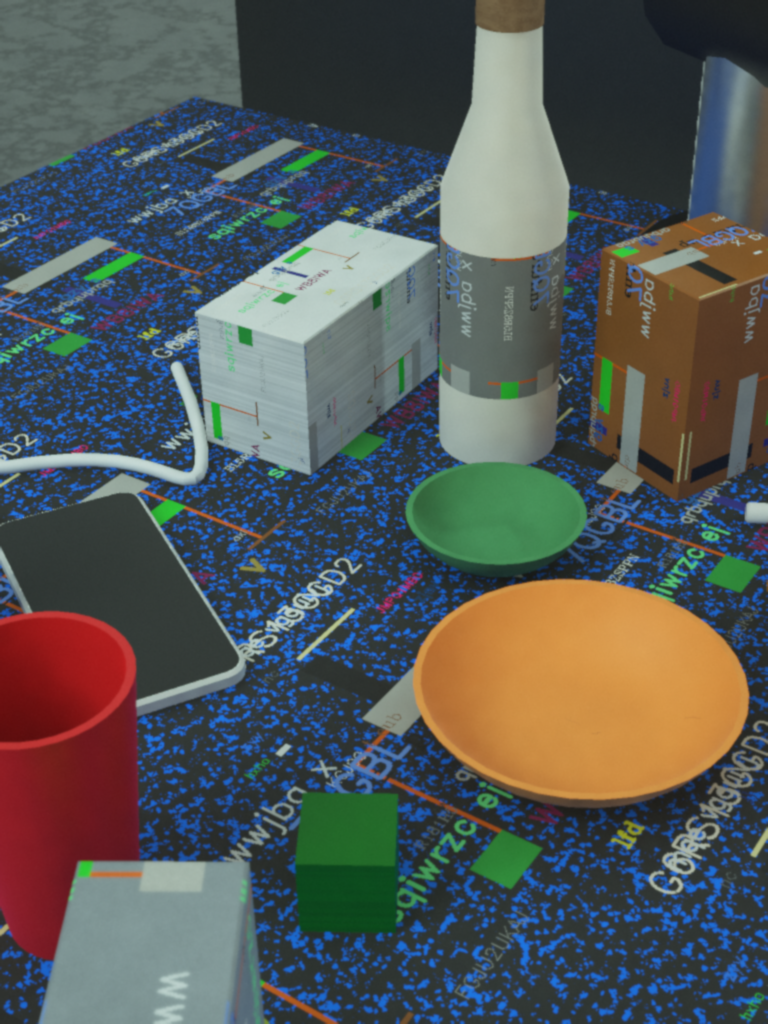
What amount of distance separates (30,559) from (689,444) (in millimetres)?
311

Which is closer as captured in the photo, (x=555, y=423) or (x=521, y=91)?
(x=521, y=91)

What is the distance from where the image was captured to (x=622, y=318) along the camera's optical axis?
737 mm

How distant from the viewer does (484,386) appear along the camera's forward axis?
75.2cm

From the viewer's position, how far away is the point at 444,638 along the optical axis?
62.5 cm

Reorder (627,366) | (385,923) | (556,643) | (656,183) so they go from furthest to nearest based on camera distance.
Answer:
1. (656,183)
2. (627,366)
3. (556,643)
4. (385,923)

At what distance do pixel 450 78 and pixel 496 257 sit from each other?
1.667 feet

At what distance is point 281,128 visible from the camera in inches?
46.05

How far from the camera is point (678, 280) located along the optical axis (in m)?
0.70

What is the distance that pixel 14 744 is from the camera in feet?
1.51

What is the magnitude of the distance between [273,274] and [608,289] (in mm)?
173

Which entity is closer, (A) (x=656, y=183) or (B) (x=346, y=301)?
(B) (x=346, y=301)

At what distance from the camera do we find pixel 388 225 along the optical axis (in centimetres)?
102.1

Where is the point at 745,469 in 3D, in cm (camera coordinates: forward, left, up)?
(76.8, -17.9, 2.1)

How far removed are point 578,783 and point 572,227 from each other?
1.696 ft

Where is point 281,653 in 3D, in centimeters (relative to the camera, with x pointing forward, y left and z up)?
(66.1, 4.4, -6.0)

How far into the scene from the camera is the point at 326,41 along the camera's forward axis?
1.22m
